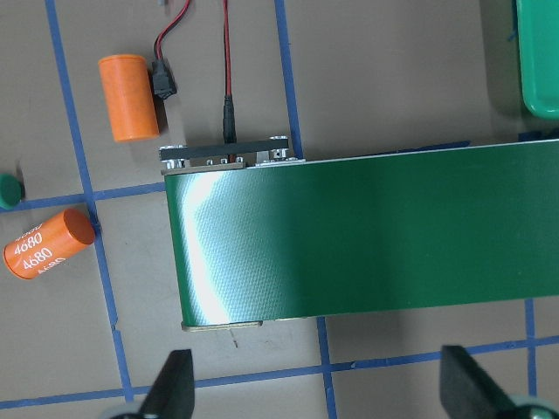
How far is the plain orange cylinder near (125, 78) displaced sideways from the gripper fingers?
Left 6.6 in
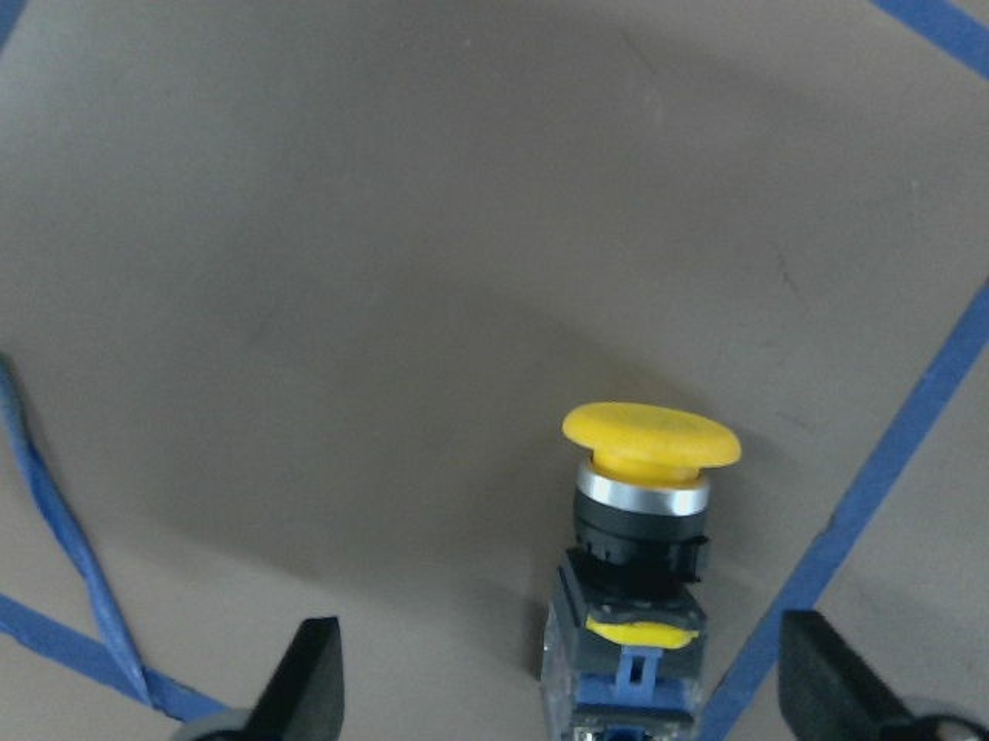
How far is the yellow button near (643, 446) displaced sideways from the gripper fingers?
Right 0.7 in
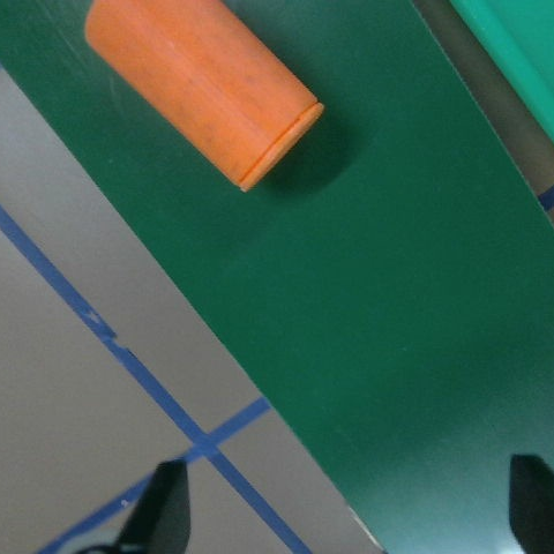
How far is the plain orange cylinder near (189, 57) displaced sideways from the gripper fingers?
Left 2.0 in
